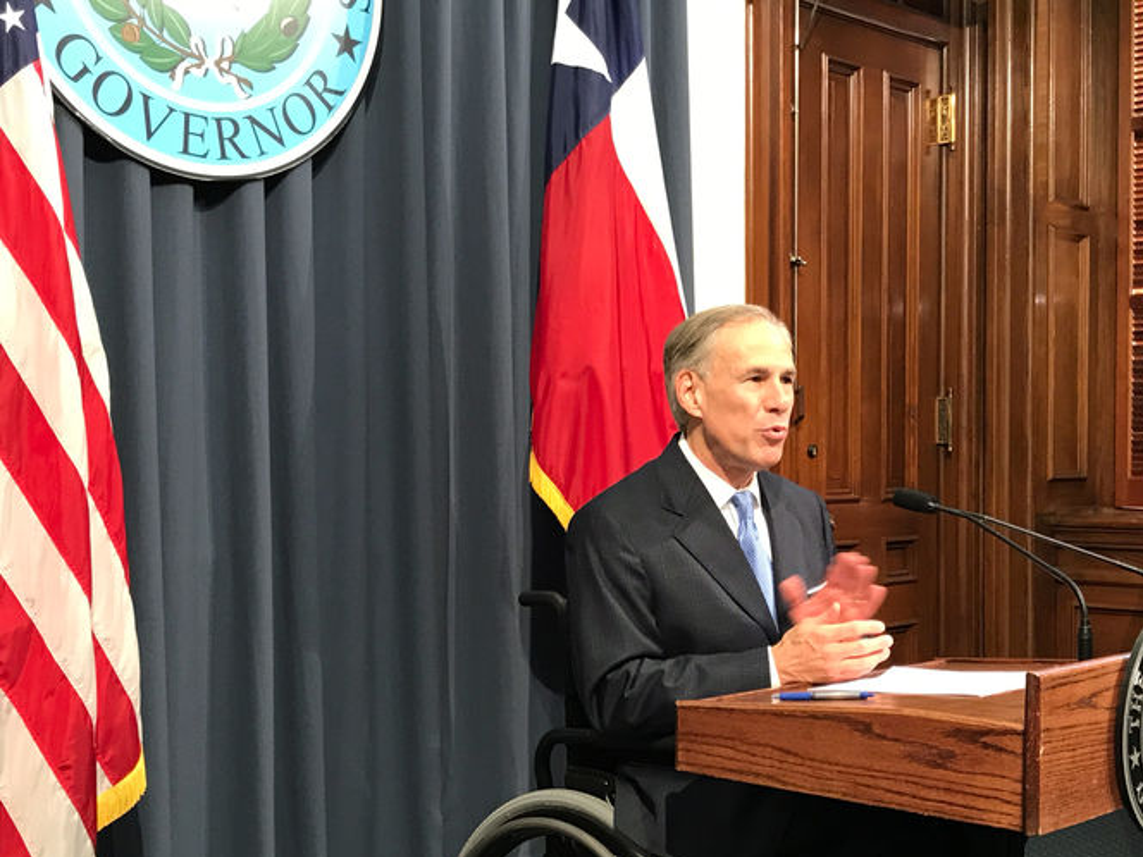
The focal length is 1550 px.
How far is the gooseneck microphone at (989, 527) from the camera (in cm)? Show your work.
Edge pixels: (894, 489), (1093, 654)
Physical size across the view: about 39.4 cm
Size in the image = sqrt((1093 - 894)^2 + (654 - 489)^2) = 259 px
Depth = focal length * physical size / size in the image = 1550 * 39.4 / 259 = 235.8 cm
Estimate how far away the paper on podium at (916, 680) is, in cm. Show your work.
Edge pixels: (810, 688), (1012, 691)
Physical size across the view: about 26.0 cm
Size in the image = sqrt((1012 - 810)^2 + (691 - 688)^2) = 202 px
Depth = focal length * physical size / size in the image = 1550 * 26.0 / 202 = 199.5 cm
